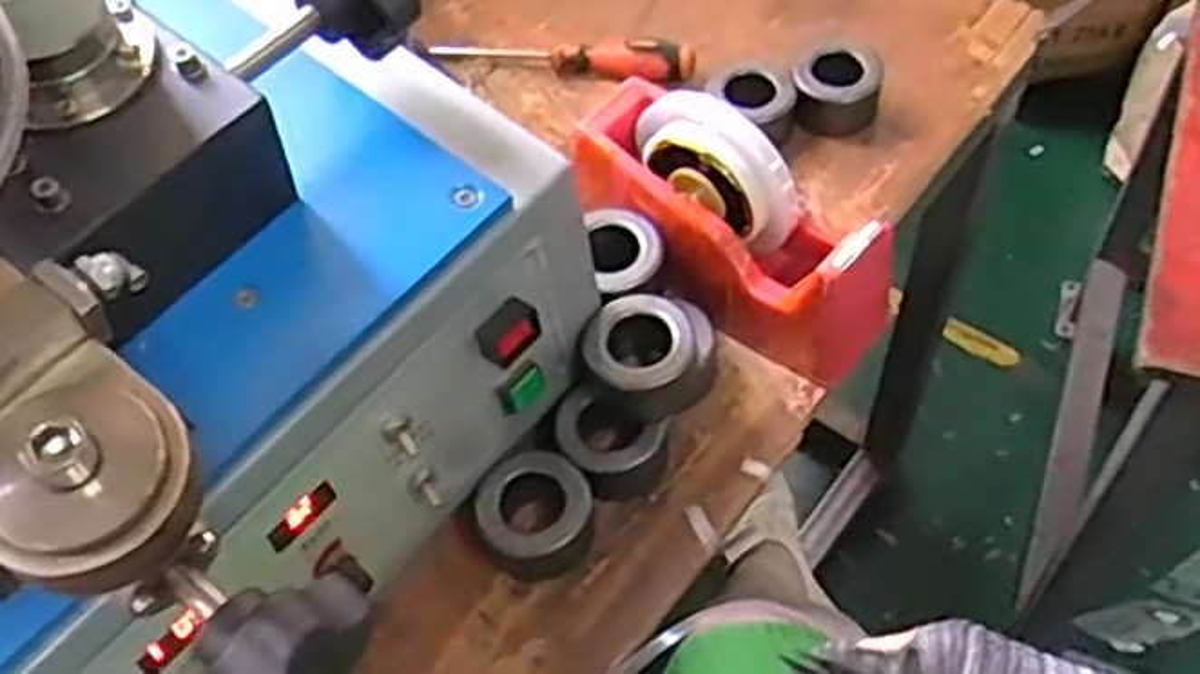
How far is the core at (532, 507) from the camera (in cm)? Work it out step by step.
Opposite edges: (532, 450), (532, 581)
Real size across the line of sight ≈ 7.0 cm
Size in pixels = 581 - 450 = 131 px
Focal length ≈ 1110 px
Distance = focal length · real size / size in pixels = 1110 · 7.0 / 131 = 59.3 cm
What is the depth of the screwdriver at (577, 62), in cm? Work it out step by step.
Opposite edges: (428, 46), (695, 65)
Real size across the line of sight ≈ 19.5 cm
Size in pixels = √((695 - 428)² + (65 - 46)²) = 268 px
Distance = focal length · real size / size in pixels = 1110 · 19.5 / 268 = 80.8 cm
